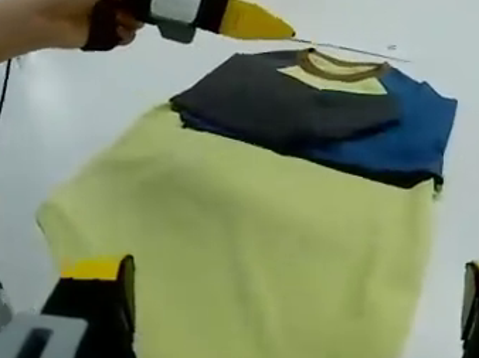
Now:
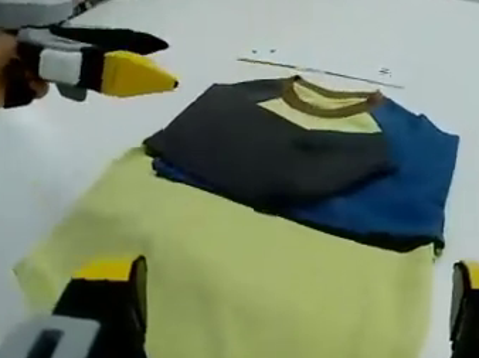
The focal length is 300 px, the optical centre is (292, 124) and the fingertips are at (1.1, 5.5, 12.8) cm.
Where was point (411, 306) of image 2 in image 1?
[414, 233]
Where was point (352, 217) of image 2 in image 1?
[361, 157]
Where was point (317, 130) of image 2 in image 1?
[329, 90]
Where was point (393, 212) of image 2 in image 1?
[398, 155]
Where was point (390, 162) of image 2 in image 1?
[395, 116]
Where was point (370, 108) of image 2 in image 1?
[378, 75]
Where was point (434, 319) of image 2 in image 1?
[434, 248]
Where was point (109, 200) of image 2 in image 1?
[139, 146]
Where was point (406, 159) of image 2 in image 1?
[409, 115]
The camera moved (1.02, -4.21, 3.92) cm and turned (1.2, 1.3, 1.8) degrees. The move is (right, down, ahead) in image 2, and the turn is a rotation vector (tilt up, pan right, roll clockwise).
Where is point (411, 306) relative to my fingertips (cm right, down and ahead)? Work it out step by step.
Same point in image 1: (414, 233)
Lens distortion: too large to triangulate
Estimated depth ~ 16.9 cm
Right of the camera ~ 8.3 cm
Down from the camera ~ 12.7 cm
From the fingertips = (right, down, depth) - fingertips = (8.3, 12.7, 16.9) - (1.1, 5.5, 12.8) = (7.2, 7.2, 4.1) cm
Between the fingers? no
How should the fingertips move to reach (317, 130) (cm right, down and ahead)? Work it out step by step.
Same point in image 1: (329, 90)
Lens distortion: small
With the camera's turn undone = (329, 90) rotated by (-1.2, -1.3, -1.8) degrees = (321, 95)
Parallax in y = 95 - 130 = -35 px
Pixels from centre = 95 - 124 = -29 px
Depth = (focal length * move down - pixels from centre * move ahead) / parallax = (300 * (-4.21) - (-29) * 3.92) / (-35) = (-1263 - (-113.68)) / (-35) = -1149.32 / (-35) = 32.8 cm
Right of the camera = (x - centre x) * depth / focal length = (317 - 292) * 32.8 / 300 = 2.7 cm
Down from the camera = (y - centre y) * depth / focal length = (130 - 124) * 32.8 / 300 = 0.7 cm
From the fingertips = (right, down, depth) - fingertips = (2.7, 0.7, 32.8) - (1.1, 5.5, 12.8) = (1.6, -4.8, 20.0) cm
Between the fingers? no
